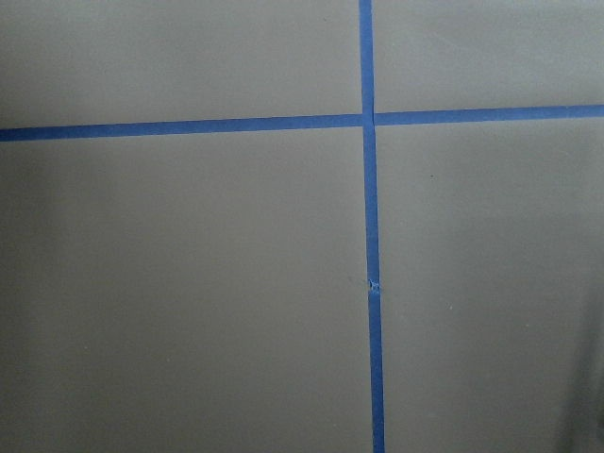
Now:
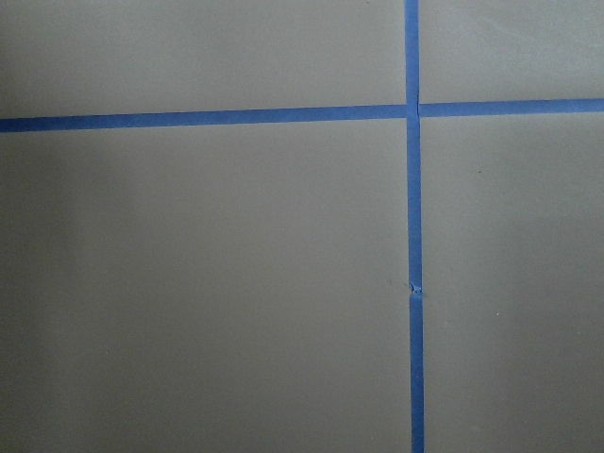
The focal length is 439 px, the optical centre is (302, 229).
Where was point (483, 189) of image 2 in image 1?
[435, 191]
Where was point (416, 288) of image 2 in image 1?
[374, 284]
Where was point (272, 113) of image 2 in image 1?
[238, 123]
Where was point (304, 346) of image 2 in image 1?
[270, 340]
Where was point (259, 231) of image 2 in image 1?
[227, 233]
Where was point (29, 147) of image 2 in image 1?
[12, 156]
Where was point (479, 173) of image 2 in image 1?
[431, 177]
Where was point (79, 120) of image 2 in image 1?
[58, 130]
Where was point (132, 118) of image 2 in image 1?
[107, 128]
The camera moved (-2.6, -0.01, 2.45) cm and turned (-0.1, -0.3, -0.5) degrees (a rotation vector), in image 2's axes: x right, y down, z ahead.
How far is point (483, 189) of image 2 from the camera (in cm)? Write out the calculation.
In image 1: (435, 191)
Lens distortion: small
Without the rotation = (435, 191) rotated by (0.1, 0.3, 0.5) degrees = (438, 191)
Parallax in x = 438 - 483 = -45 px
Pixels from centre = 438 - 302 = 136 px
Depth = (focal length · move right - pixels from centre · move ahead) / parallax = (439 · (-2.6) - 136 · 2.45) / (-45) = (-1141.4 - 333.2) / (-45) = -1474.6 / (-45) = 32.8 cm
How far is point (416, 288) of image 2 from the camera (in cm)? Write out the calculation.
In image 1: (374, 284)
Lens distortion: small
Without the rotation = (374, 284) rotated by (0.1, 0.3, 0.5) degrees = (376, 284)
Parallax in x = 376 - 416 = -40 px
Pixels from centre = 376 - 302 = 74 px
Depth = (focal length · move right - pixels from centre · move ahead) / parallax = (439 · (-2.6) - 74 · 2.45) / (-40) = (-1141.4 - 181.3) / (-40) = -1322.7 / (-40) = 33.1 cm
